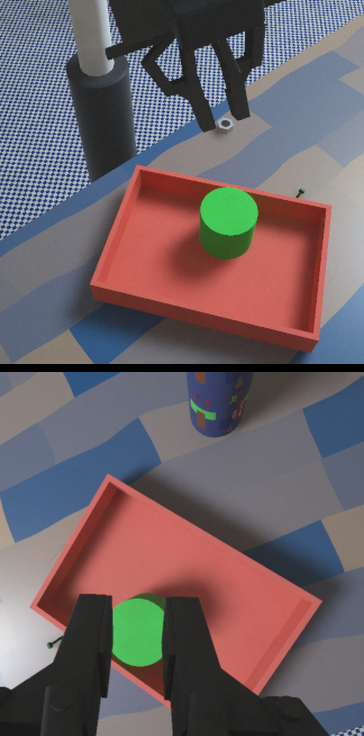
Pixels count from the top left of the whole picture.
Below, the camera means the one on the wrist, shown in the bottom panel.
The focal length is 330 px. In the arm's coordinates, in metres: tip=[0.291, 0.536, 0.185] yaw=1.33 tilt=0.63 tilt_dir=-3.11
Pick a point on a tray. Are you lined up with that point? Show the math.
Tray: pixel (176, 564)
Going straight down, the gripper lands at: (185, 576)
Offset right in the picture ≈ -0.009 m
Offset up in the picture ≈ 0.012 m
Picture right, in the arm's axes = (cos(yaw), sin(yaw)) = (cos(1.33), sin(1.33)) = (0.238, 0.971)
Picture up, in the arm's axes = (-sin(yaw), cos(yaw)) = (-0.971, 0.238)
Move = offset right · picture right + offset up · picture up = -0.009 · (0.238, 0.971) + 0.012 · (-0.971, 0.238) = (-0.014, -0.006) m
New position = tip + move = (0.291, 0.536) + (-0.014, -0.006) = (0.277, 0.530) m
Length of the move = √((-0.014)² + (-0.006)²) = 0.015 m
Lined up (within 0.02 m)? 0.015 < 0.02, so yes
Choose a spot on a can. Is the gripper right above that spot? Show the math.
Can: pixel (217, 400)
Going straight down, the gripper lands at: (185, 576)
Offset right in the picture ≈ 0.025 m
Offset up in the picture ≈ 0.144 m
Picture right, in the arm's axes = (cos(yaw), sin(yaw)) = (cos(1.33), sin(1.33)) = (0.238, 0.971)
Picture up, in the arm's axes = (-sin(yaw), cos(yaw)) = (-0.971, 0.238)
Move = offset right · picture right + offset up · picture up = 0.025 · (0.238, 0.971) + 0.144 · (-0.971, 0.238) = (-0.134, 0.059) m
New position = tip + move = (0.291, 0.536) + (-0.134, 0.059) = (0.157, 0.595) m
Length of the move = √((-0.134)² + 0.059²) = 0.146 m
Lined up (within 0.02 m)? 0.146 ≥ 0.02, so no
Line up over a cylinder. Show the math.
Cylinder: pixel (138, 629)
Going straight down, the gripper lands at: (185, 576)
Offset right in the picture ≈ -0.037 m
Offset up in the picture ≈ -0.047 m
Picture right, in the arm's axes = (cos(yaw), sin(yaw)) = (cos(1.33), sin(1.33)) = (0.238, 0.971)
Picture up, in the arm's axes = (-sin(yaw), cos(yaw)) = (-0.971, 0.238)
Move = offset right · picture right + offset up · picture up = -0.037 · (0.238, 0.971) + (-0.047) · (-0.971, 0.238) = (0.037, -0.047) m
New position = tip + move = (0.291, 0.536) + (0.037, -0.047) = (0.328, 0.489) m
Length of the move = √(0.037² + (-0.047)²) = 0.060 m
Lined up already (within 0.02 m)? 0.060 ≥ 0.02, so no
